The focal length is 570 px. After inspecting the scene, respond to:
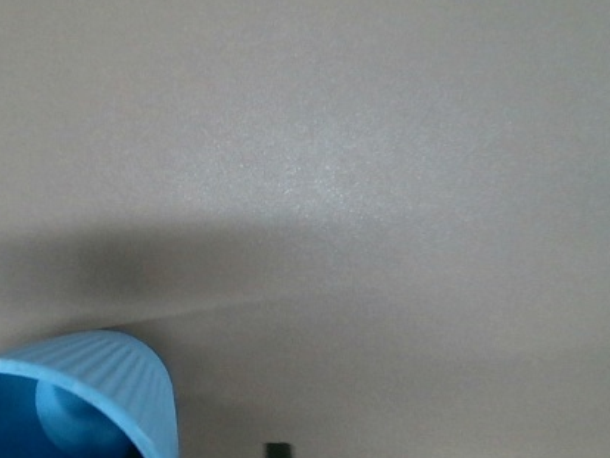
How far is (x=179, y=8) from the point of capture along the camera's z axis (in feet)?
0.718

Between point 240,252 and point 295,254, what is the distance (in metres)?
0.021

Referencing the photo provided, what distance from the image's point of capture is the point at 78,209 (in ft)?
0.706

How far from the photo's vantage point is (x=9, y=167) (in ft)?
0.694

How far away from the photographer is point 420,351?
233mm

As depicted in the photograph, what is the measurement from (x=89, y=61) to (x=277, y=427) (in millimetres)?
162

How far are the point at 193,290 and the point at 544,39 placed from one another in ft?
0.553

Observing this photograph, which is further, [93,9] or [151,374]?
[93,9]

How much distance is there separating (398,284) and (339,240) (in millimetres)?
30

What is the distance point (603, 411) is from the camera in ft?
0.796

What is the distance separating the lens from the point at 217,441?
0.734 ft

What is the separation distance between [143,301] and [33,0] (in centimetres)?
12.2

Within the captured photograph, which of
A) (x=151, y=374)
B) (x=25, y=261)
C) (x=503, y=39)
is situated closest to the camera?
(x=151, y=374)

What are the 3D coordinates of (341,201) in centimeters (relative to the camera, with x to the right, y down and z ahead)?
(1.4, -1.1, 22.8)

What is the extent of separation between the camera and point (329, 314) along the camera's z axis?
8.97 inches

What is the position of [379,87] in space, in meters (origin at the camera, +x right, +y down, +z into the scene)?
(0.028, -0.054, 0.229)

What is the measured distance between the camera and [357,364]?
0.754 ft

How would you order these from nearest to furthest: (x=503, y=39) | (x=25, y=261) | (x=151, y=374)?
1. (x=151, y=374)
2. (x=25, y=261)
3. (x=503, y=39)

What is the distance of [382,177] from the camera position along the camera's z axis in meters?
0.229

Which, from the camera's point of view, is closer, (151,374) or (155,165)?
(151,374)

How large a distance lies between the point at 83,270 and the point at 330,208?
0.329 feet

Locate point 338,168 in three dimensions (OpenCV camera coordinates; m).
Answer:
(0.012, -0.023, 0.227)

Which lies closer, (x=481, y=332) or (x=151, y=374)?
(x=151, y=374)
